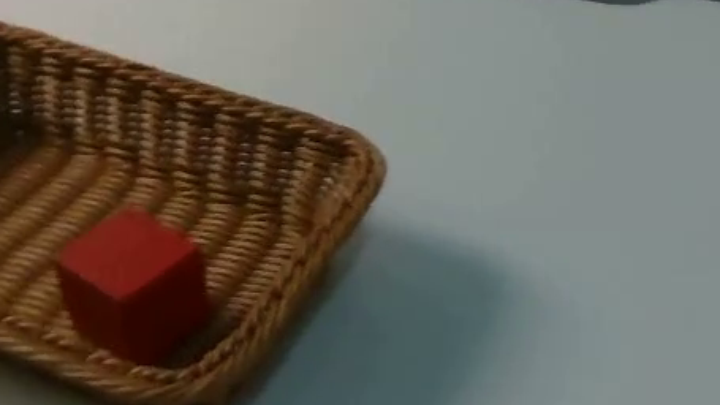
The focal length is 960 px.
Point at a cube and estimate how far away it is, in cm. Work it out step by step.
Pixel: (130, 274)
Edge pixels: (85, 233), (182, 339)
Size in the image = sqrt((182 - 85)**2 + (339 - 233)**2) = 144 px
Actual size ~ 6.9 cm
Distance = focal length * actual size / size in the image = 960 * 6.9 / 144 = 46.0 cm
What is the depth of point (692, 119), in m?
0.64
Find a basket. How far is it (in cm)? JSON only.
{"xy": [43, 133], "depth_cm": 59.9}
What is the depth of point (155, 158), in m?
0.58
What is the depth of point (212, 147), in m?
0.56
